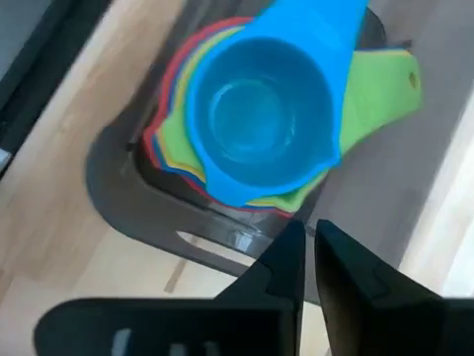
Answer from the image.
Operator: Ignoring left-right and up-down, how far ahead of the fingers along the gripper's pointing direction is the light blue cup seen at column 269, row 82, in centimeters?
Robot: Around 5.0 cm forward.
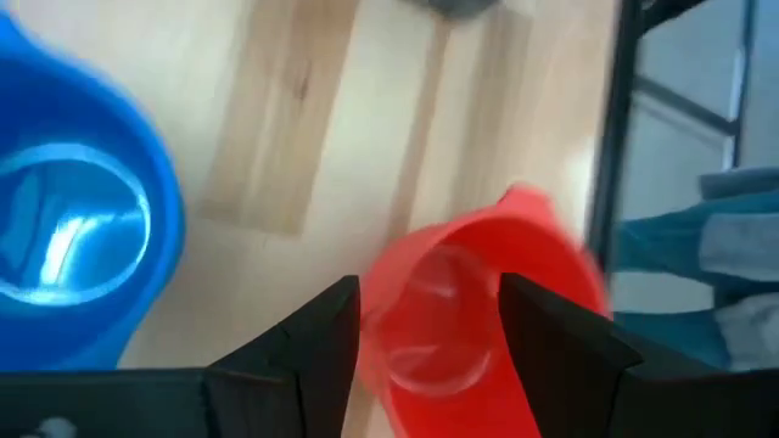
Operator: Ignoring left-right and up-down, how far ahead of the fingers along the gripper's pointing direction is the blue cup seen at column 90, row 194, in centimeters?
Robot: Around 2.9 cm forward.
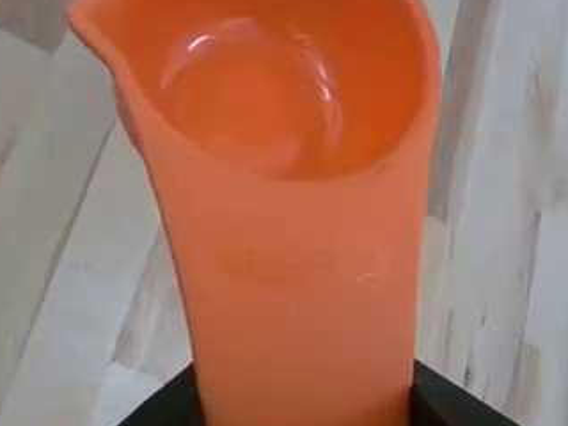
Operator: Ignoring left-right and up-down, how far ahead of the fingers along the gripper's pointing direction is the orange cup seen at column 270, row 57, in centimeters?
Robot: Around 2.5 cm forward.
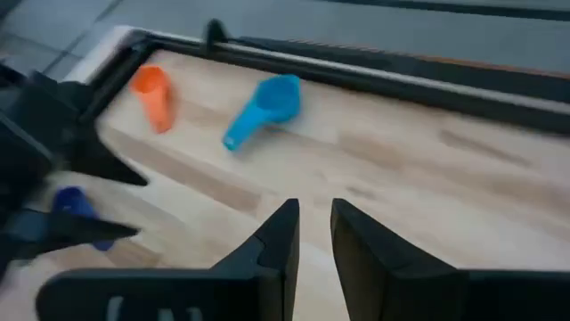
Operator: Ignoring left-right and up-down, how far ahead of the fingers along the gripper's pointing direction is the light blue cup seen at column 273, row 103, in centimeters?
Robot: Around 34.3 cm forward.
